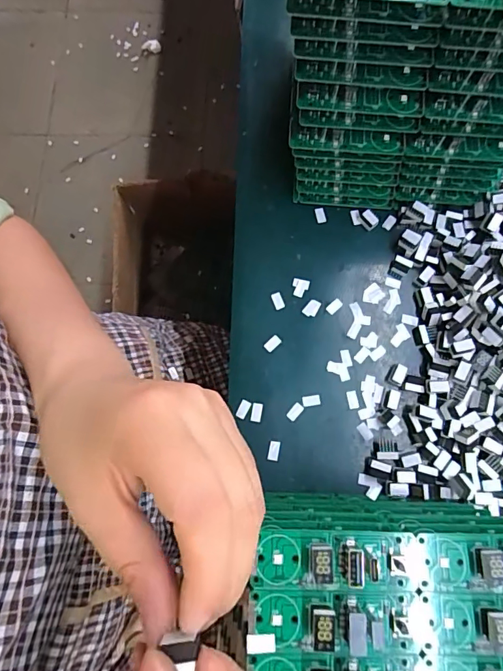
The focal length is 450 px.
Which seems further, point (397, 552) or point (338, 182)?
point (338, 182)

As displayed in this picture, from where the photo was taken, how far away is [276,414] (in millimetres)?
296

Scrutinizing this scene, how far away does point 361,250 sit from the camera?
0.313 metres

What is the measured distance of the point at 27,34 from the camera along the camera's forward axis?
1.113 m

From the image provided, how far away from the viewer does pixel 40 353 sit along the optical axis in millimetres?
230

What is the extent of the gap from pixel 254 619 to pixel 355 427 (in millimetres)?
132

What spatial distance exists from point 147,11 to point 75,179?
1.616ft

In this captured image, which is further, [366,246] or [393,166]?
[366,246]

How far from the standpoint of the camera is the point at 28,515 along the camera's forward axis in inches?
8.36

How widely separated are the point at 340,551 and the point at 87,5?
4.697 ft

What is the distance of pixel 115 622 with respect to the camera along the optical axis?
350mm

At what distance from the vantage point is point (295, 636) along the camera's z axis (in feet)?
0.630

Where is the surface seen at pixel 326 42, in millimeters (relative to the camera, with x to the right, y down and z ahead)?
(36, -140, 196)

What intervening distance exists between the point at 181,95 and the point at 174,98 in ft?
0.067

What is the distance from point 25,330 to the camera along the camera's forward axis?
9.69 inches

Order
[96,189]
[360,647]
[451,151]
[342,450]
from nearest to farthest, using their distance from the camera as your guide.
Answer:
[360,647]
[451,151]
[342,450]
[96,189]

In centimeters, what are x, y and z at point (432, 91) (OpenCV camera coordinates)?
(9.7, -13.0, 21.9)

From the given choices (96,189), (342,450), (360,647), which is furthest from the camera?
(96,189)

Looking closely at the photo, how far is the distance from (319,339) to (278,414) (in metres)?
0.056

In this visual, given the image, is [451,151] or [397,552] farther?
[451,151]

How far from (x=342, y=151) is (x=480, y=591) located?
0.229 meters

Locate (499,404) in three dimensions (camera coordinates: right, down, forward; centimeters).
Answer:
(15.1, 3.9, 27.0)

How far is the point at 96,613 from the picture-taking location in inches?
13.07
